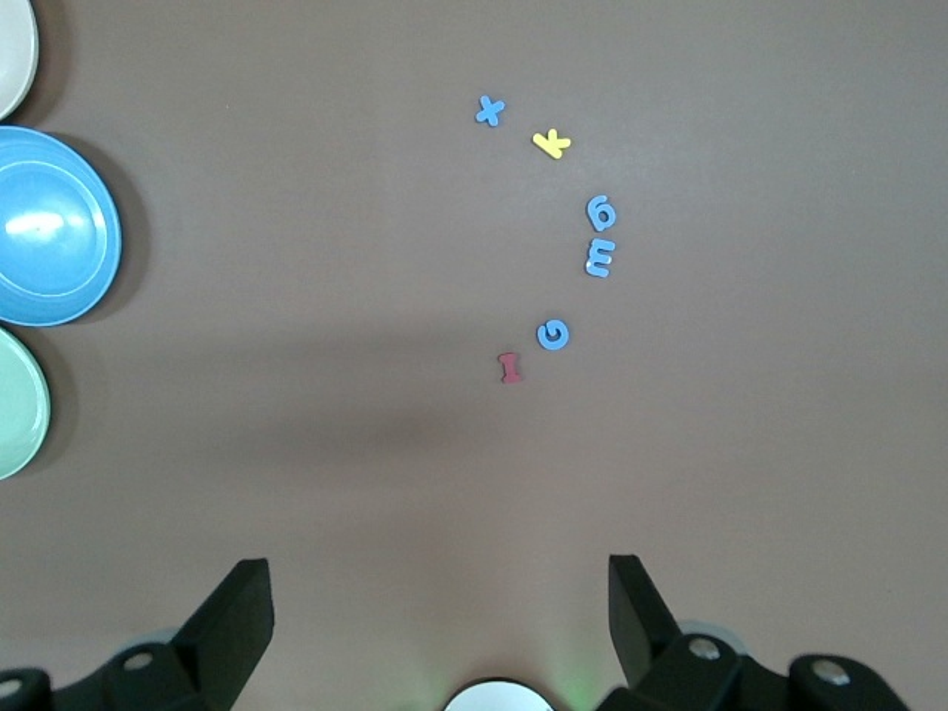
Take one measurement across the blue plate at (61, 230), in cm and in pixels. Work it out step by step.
Physical span ≈ 18.3 cm
Edge pixels: (60, 142), (60, 323)
Apparent span = 323 − 142 = 181 px
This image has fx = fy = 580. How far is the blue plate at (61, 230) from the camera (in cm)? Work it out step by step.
Distance from the camera = focal length × physical span / apparent span = 580 × 18.3 / 181 = 58.6 cm
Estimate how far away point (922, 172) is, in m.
0.562
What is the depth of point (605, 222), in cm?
58.0
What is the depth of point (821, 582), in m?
0.659
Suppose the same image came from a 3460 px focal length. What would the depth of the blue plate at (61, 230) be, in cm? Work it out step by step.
Distance from the camera = focal length × physical span / apparent span = 3460 × 18.3 / 181 = 349.8 cm
